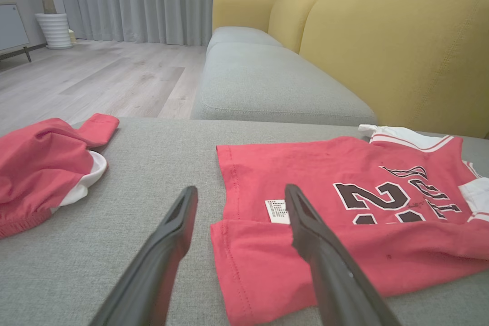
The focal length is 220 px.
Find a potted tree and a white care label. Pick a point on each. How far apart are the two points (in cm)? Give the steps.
Potted tree: pixel (53, 23), depth ≈ 241.7 cm
White care label: pixel (275, 205), depth ≈ 23.3 cm
Difference across the image ≈ 280.4 cm
Depth difference = 241.7 − 23.3 = 218.4 cm
Total distance = √(difference across the image² + depth difference²) = √(280.4² + 218.4²) = 355.4 cm
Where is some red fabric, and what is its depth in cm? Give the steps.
Location: (13, 179)
Opposite edges: (15, 130), (52, 207)
Apparent size = √((52 − 15)² + (207 − 130)²) = 85 px
True size ≈ 8.3 cm
Distance from the camera = focal length × true size ÷ apparent size = 220 × 8.3 ÷ 85 = 21.5 cm
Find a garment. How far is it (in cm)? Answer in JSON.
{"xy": [428, 222], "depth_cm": 20.3}
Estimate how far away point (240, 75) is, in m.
0.746
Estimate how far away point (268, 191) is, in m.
0.246
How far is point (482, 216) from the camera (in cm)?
22.2
